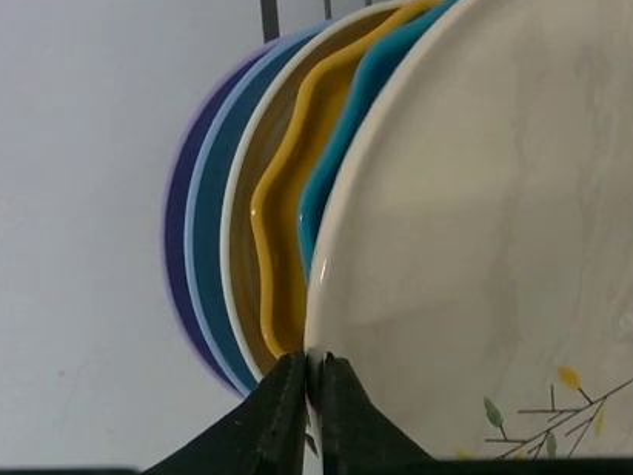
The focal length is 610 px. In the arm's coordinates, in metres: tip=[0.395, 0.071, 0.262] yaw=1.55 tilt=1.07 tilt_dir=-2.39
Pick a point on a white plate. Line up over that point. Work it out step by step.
White plate: at (505, 244)
Spot straight below the gripper: (386, 349)
Error right in the picture ≈ 0.007 m
Error up in the picture ≈ 0.026 m
Picture right, in the arm's axes = (cos(yaw), sin(yaw)) = (cos(1.55), sin(1.55)) = (0.021, 1.000)
Picture up, in the arm's axes = (-sin(yaw), cos(yaw)) = (-1.000, 0.021)
Move = error right × picture right + error up × picture up = 0.007 × (0.021, 1.000) + 0.026 × (-1.000, 0.021) = (-0.026, 0.008) m
New position = tip + move = (0.395, 0.071) + (-0.026, 0.008) = (0.369, 0.079) m
Distance to move = √((-0.026)² + 0.008²) = 0.027 m
Lined up to begin with (within 0.02 m)? 0.027 ≥ 0.02, so no
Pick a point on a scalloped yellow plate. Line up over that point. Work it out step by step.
Scalloped yellow plate: at (324, 91)
Spot straight below the gripper: (386, 349)
Error right in the picture ≈ -0.065 m
Error up in the picture ≈ 0.077 m
Picture right, in the arm's axes = (cos(yaw), sin(yaw)) = (cos(1.55), sin(1.55)) = (0.021, 1.000)
Picture up, in the arm's axes = (-sin(yaw), cos(yaw)) = (-1.000, 0.021)
Move = error right × picture right + error up × picture up = -0.065 × (0.021, 1.000) + 0.077 × (-1.000, 0.021) = (-0.078, -0.063) m
New position = tip + move = (0.395, 0.071) + (-0.078, -0.063) = (0.317, 0.008) m
Distance to move = √((-0.078)² + (-0.063)²) = 0.100 m
Lined up to begin with (within 0.02 m)? 0.100 ≥ 0.02, so no
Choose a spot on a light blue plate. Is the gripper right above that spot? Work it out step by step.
Light blue plate: at (204, 205)
Spot straight below the gripper: (386, 349)
Error right in the picture ≈ -0.102 m
Error up in the picture ≈ 0.035 m
Picture right, in the arm's axes = (cos(yaw), sin(yaw)) = (cos(1.55), sin(1.55)) = (0.021, 1.000)
Picture up, in the arm's axes = (-sin(yaw), cos(yaw)) = (-1.000, 0.021)
Move = error right × picture right + error up × picture up = -0.102 × (0.021, 1.000) + 0.035 × (-1.000, 0.021) = (-0.037, -0.101) m
New position = tip + move = (0.395, 0.071) + (-0.037, -0.101) = (0.358, -0.030) m
Distance to move = √((-0.037)² + (-0.101)²) = 0.108 m
Lined up (within 0.02 m)? 0.108 ≥ 0.02, so no
